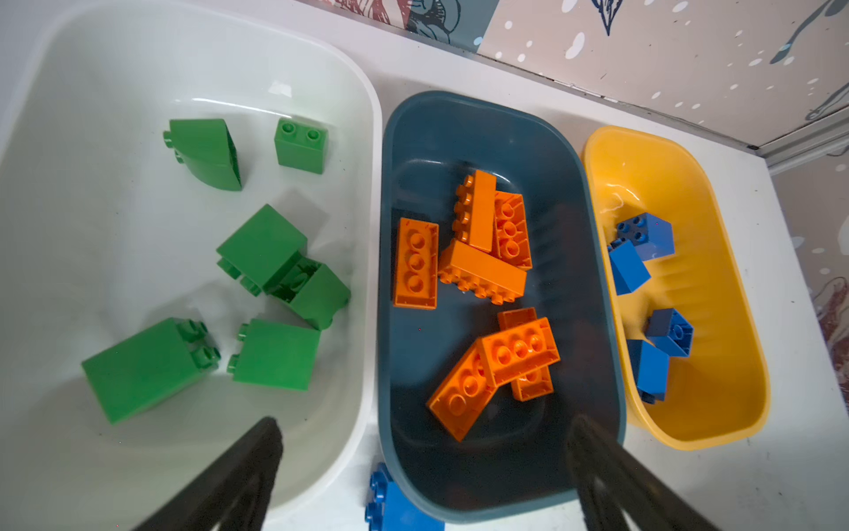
the white tub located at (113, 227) distance along gripper axis	10.9 centimeters
the orange lego located at (417, 233) distance along gripper axis	15.5 centimeters
the blue lego located at (667, 330) distance along gripper axis	15.9 centimeters
the yellow container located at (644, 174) distance along gripper axis	26.2 centimeters
the blue lego located at (667, 330) left-right offset from the fingertips	right: 23.4 centimeters
end effector aim correction toward the white tub	left: 18.5 centimeters, then up: 2.3 centimeters
the yellow container lateral displacement from the fingertips	right: 24.3 centimeters
